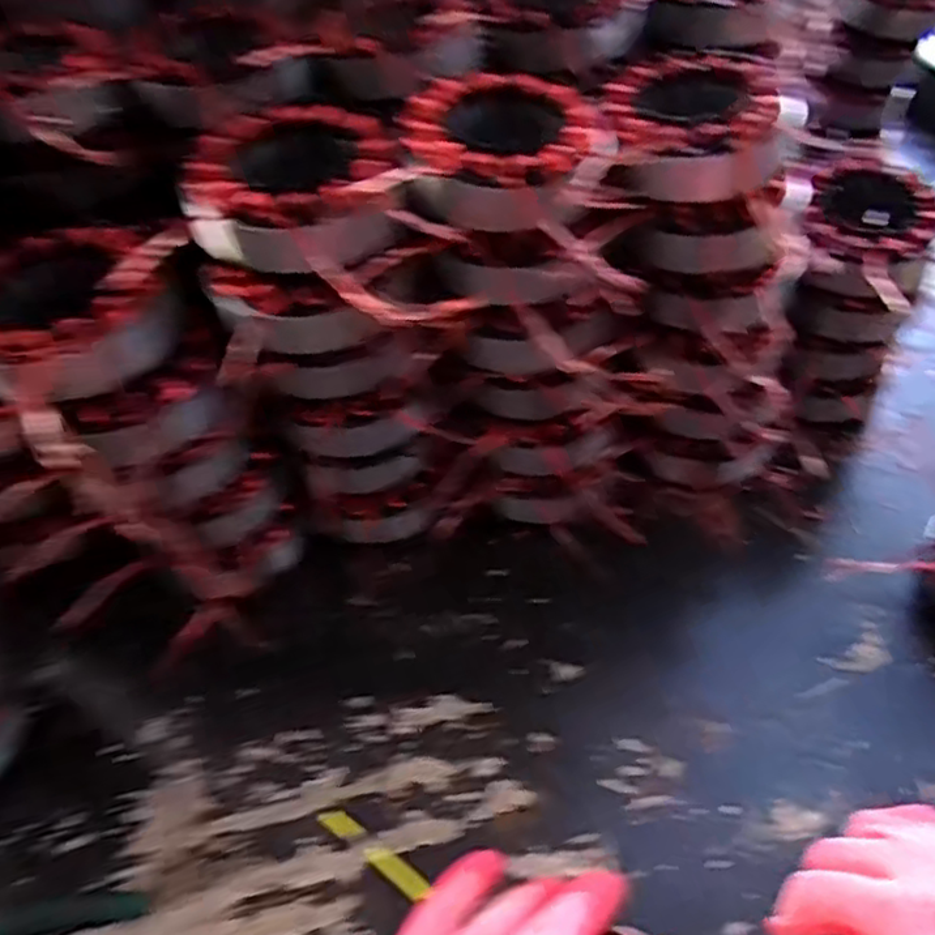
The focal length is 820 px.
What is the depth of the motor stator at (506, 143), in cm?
36.6
